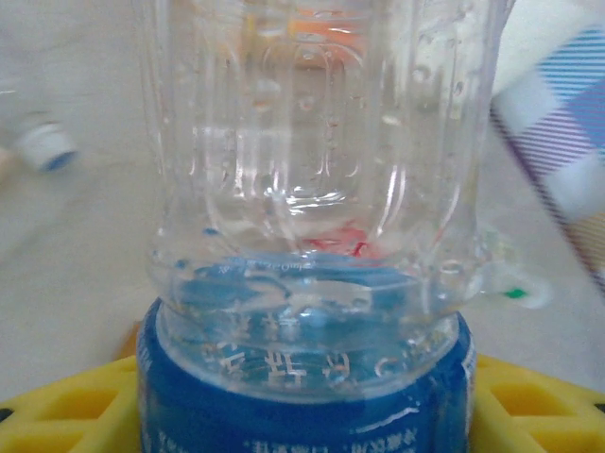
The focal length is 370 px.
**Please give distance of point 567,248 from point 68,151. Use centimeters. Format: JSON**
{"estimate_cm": 65.0}

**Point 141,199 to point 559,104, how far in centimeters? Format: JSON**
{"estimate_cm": 65.0}

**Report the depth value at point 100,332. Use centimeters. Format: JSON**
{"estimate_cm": 24.3}

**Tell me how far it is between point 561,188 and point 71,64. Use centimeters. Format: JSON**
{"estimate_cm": 70.9}

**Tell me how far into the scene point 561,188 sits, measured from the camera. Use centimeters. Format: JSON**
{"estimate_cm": 61.6}

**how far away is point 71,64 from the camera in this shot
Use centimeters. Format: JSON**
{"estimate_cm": 31.4}

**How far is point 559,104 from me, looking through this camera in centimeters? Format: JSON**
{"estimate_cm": 59.5}

